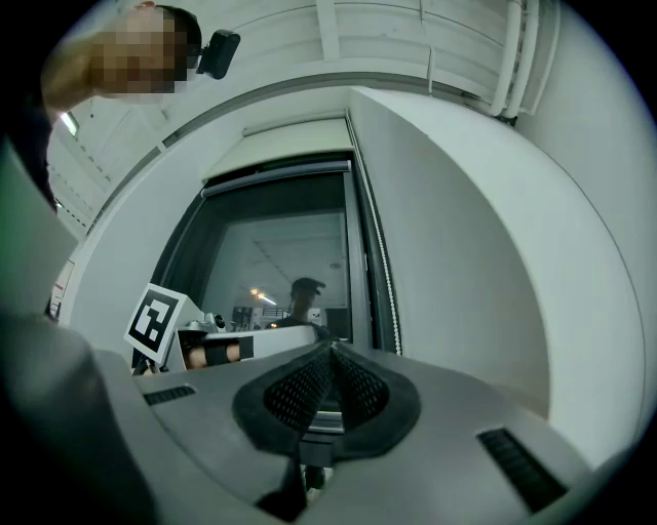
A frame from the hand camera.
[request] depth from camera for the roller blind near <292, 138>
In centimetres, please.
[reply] 67.4
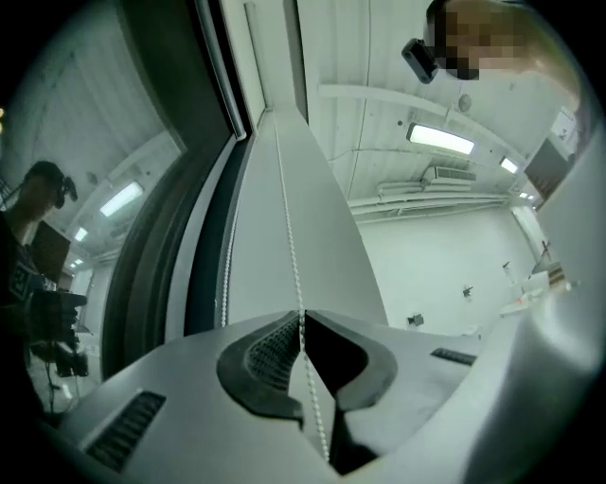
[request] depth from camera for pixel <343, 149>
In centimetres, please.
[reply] 142.3
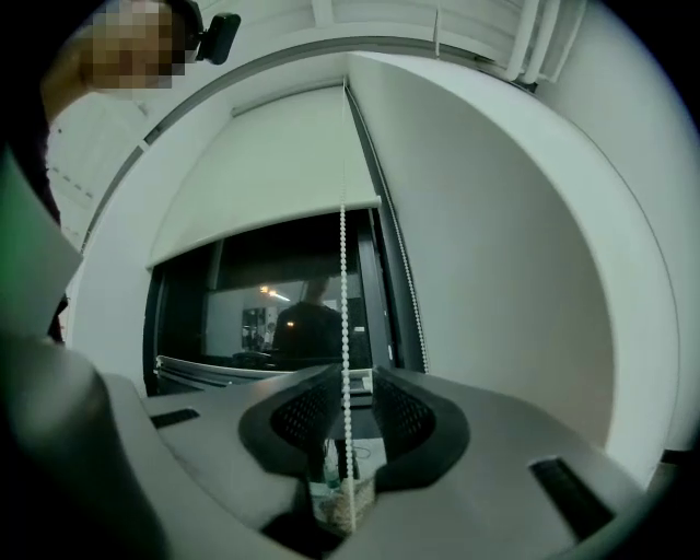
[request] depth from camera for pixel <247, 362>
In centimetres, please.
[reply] 31.5
